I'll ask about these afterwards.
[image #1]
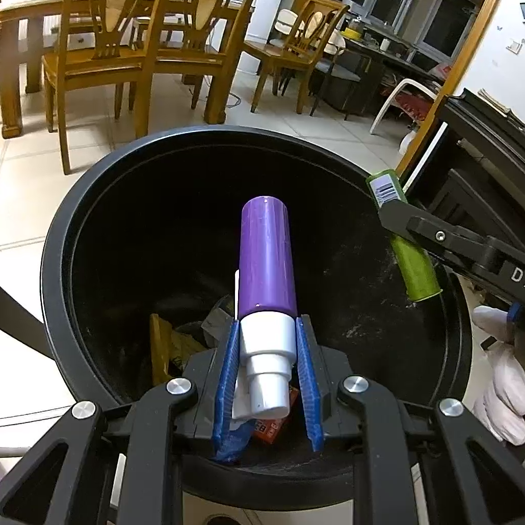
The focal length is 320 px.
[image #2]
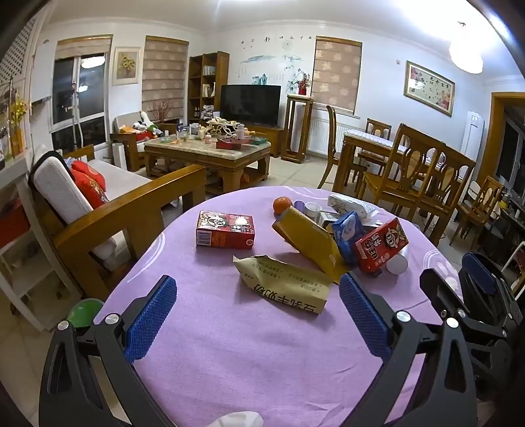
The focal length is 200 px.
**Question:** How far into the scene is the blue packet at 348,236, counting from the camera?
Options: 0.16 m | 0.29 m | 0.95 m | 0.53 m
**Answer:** 0.29 m

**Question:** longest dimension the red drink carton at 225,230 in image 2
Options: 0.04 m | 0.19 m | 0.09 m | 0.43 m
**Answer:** 0.09 m

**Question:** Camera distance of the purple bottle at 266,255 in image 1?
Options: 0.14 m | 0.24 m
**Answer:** 0.14 m

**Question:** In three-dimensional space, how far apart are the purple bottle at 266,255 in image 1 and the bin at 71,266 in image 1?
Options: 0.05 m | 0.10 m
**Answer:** 0.10 m

